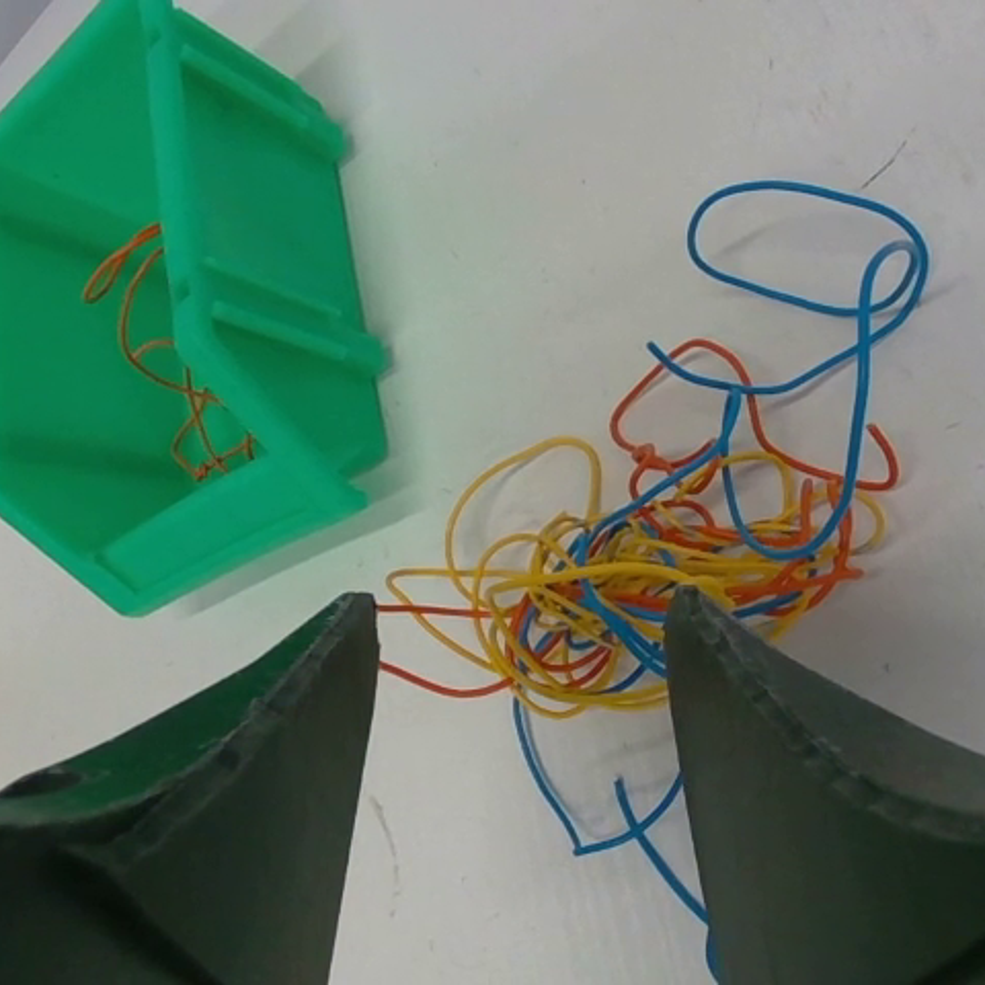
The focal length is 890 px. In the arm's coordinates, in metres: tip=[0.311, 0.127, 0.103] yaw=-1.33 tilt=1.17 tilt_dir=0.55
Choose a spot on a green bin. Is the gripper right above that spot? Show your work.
Green bin: pixel (247, 286)
Going straight down, the gripper lands at: (739, 625)
Gap right in the image ~ -0.113 m
Gap up in the image ~ 0.096 m
Image right, in the arm's axes = (cos(yaw), sin(yaw)) = (cos(-1.33), sin(-1.33)) = (0.238, -0.971)
Image up, in the arm's axes = (-sin(yaw), cos(yaw)) = (0.971, 0.238)
Move = gap right * image right + gap up * image up = -0.113 * (0.238, -0.971) + 0.096 * (0.971, 0.238) = (0.066, 0.133) m
Goal = tip + move = (0.311, 0.127) + (0.066, 0.133) = (0.377, 0.260) m
Distance to move = sqrt(0.066**2 + 0.133**2) = 0.148 m
Lined up (within 0.02 m)? 0.148 >= 0.02, so no
